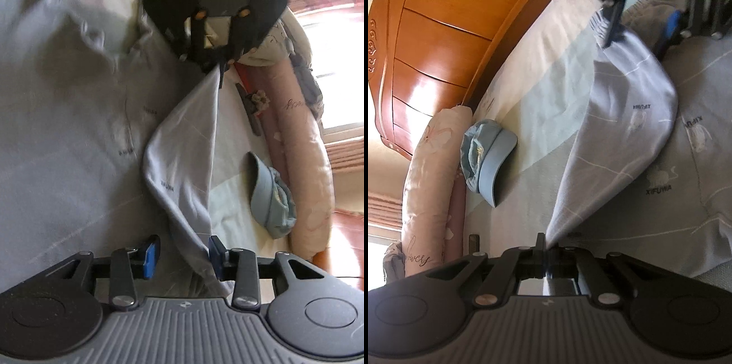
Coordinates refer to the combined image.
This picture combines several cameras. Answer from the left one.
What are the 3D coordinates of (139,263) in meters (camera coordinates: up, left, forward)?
(-0.038, 0.020, 0.092)

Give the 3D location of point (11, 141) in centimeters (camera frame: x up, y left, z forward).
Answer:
(2.6, 10.0, 9.1)

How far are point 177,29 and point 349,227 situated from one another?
4.570ft

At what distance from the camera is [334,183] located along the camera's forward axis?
1.87m

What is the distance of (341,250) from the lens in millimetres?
763

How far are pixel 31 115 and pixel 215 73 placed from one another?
0.17 meters

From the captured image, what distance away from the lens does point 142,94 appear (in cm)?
18.7

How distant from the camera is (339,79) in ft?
5.59

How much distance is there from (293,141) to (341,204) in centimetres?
148.2

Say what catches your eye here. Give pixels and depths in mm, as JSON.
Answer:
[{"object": "pale grey printed cotton garment", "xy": [184, 156], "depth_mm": 201}, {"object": "pink floral bolster", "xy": [312, 173], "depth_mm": 625}]

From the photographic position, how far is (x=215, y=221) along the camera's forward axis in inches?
10.36

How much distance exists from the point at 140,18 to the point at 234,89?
1.123ft

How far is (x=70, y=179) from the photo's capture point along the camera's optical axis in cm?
12.0

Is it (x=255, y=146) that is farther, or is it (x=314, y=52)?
(x=314, y=52)

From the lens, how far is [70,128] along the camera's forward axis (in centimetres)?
12.5

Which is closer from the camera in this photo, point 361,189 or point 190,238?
point 190,238

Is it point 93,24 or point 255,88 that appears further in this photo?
point 255,88

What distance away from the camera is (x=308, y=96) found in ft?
2.01
